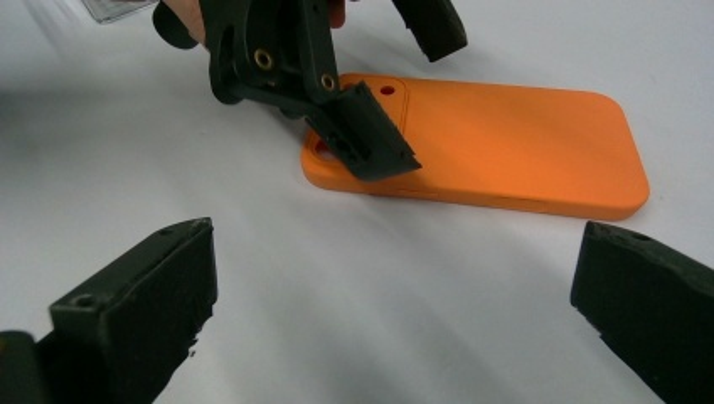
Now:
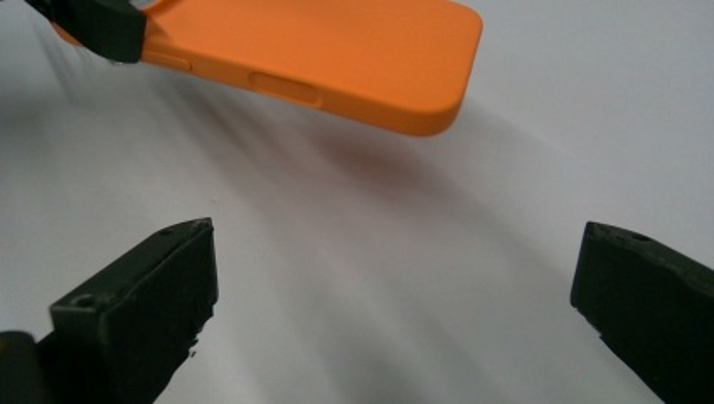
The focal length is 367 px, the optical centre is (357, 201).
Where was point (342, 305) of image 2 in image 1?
[324, 209]
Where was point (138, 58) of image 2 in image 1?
moved
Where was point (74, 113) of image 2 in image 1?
[67, 67]
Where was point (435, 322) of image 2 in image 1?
[405, 218]
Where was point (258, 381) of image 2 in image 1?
[251, 270]
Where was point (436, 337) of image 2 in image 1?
[407, 229]
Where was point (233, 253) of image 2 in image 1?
[225, 174]
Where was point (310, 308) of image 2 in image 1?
[296, 213]
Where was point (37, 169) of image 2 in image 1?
[35, 114]
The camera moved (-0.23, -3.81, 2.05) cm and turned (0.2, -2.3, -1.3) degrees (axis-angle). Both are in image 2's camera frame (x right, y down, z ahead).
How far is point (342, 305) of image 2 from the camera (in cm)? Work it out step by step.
Same point in image 1: (324, 209)
Lens distortion: small
Corrected for the turn = (324, 209) rotated by (-0.2, 2.3, 1.3) degrees = (339, 210)
Disparity in y = 210 - 305 = -95 px
Pixels from centre = 210 - 201 = 9 px
Depth = (focal length · move down - pixels from centre · move ahead) / disparity = (367 · (-3.81) - 9 · 2.05) / (-95) = (-1398.27 - 18.45) / (-95) = -1416.72 / (-95) = 14.9 cm
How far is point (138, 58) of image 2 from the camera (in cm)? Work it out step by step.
Same point in image 1: it moved, so can't triangulate
Depth by eye ≈ 11.9 cm
